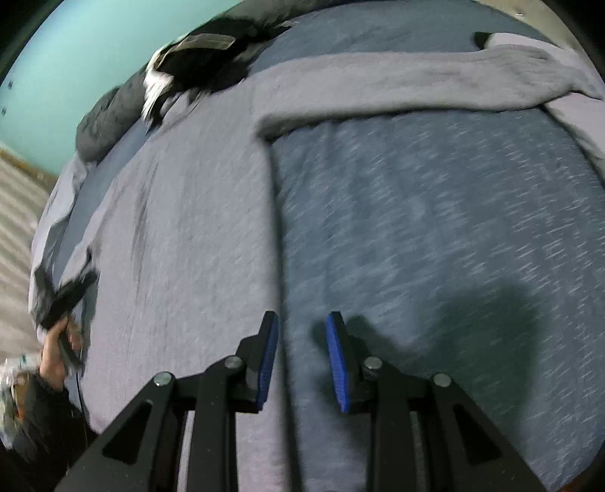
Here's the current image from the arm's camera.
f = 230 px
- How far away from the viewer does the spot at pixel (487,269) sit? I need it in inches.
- around 4.5 inches
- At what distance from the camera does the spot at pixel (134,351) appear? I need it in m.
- around 0.223 meters
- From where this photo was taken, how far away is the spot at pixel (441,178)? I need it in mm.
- around 151 millimeters
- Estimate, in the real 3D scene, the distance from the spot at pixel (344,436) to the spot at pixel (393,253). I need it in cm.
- around 12.7 centimeters
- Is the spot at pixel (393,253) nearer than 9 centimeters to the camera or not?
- no
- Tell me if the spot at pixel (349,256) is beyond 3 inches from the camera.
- yes
